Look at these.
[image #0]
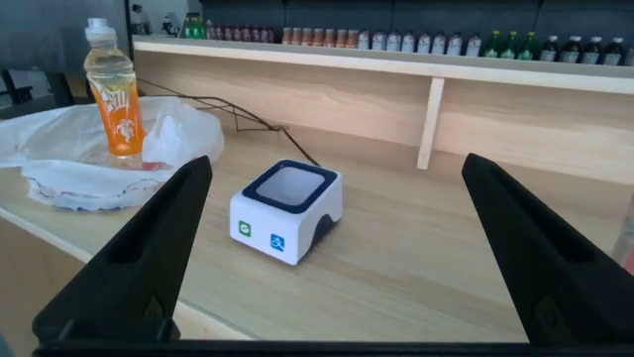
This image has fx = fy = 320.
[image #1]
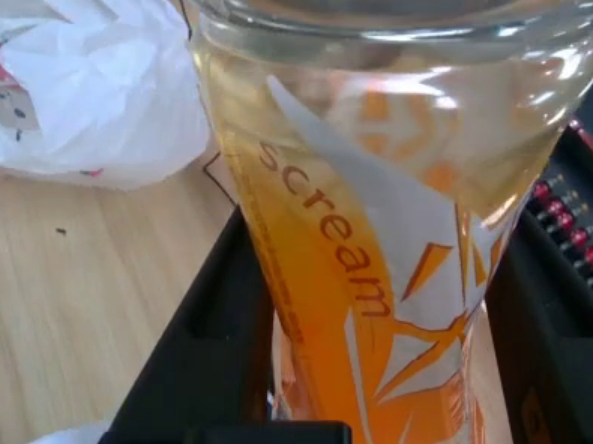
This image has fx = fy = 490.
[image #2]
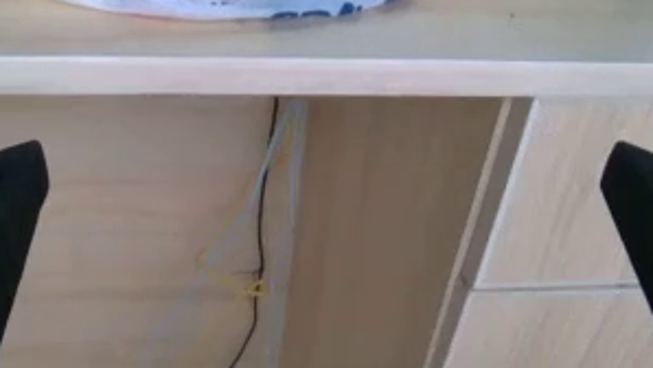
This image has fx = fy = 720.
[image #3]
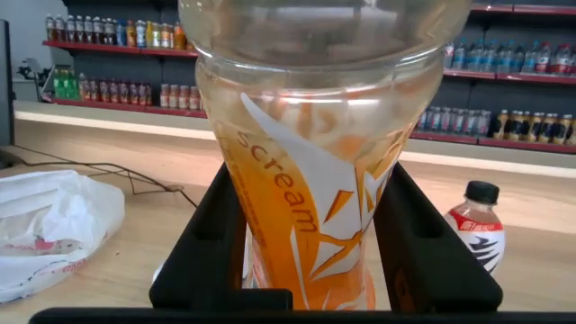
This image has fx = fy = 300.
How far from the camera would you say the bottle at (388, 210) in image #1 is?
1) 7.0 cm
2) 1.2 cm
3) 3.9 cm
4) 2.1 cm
1
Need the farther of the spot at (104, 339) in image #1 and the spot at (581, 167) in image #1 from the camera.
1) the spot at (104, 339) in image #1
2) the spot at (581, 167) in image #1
2
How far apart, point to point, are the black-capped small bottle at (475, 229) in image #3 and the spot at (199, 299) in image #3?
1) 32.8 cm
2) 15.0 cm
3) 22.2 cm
1
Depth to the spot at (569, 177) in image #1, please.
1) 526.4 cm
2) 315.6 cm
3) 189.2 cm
3
